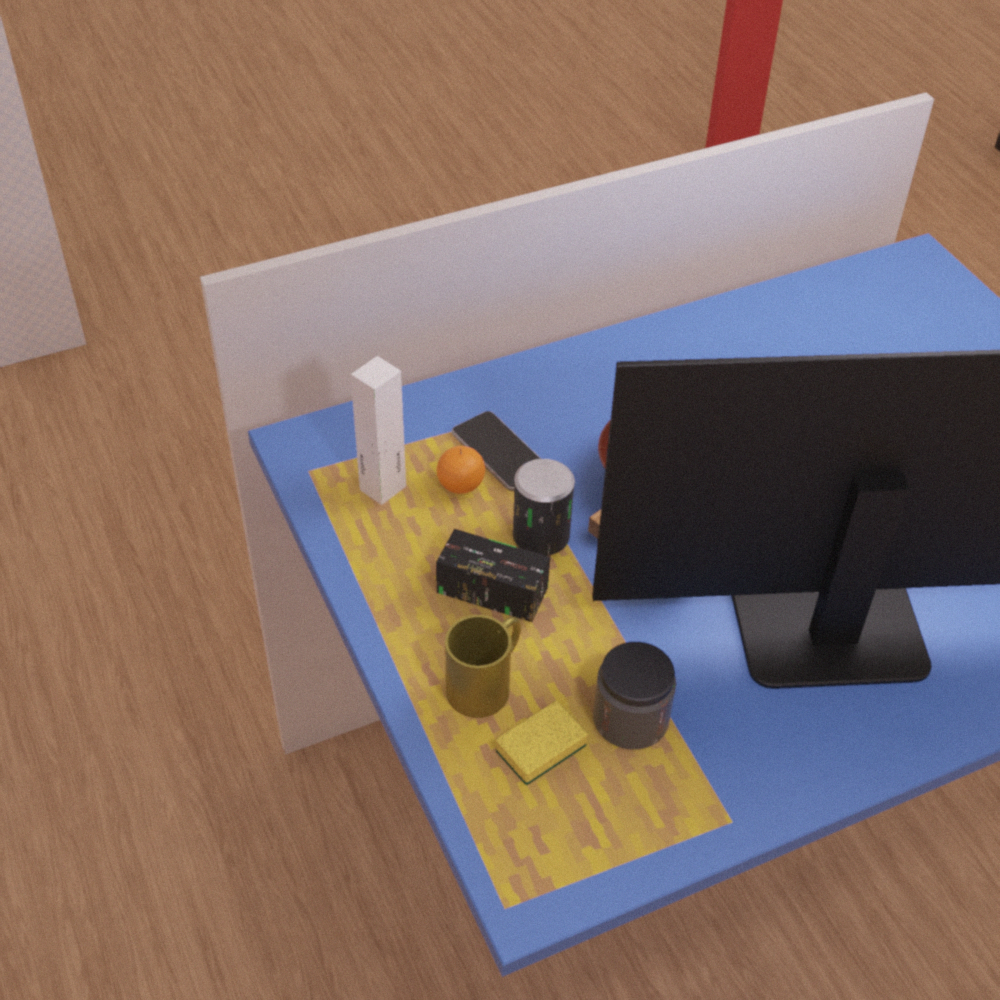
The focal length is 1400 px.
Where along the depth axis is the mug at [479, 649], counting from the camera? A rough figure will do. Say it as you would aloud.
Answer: One hundred sixty-three centimetres
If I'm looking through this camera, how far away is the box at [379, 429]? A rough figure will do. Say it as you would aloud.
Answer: One hundred seventy-four centimetres
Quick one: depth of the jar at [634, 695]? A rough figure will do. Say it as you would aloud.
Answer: One hundred fifty-two centimetres
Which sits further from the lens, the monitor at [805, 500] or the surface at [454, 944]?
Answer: The surface at [454, 944]
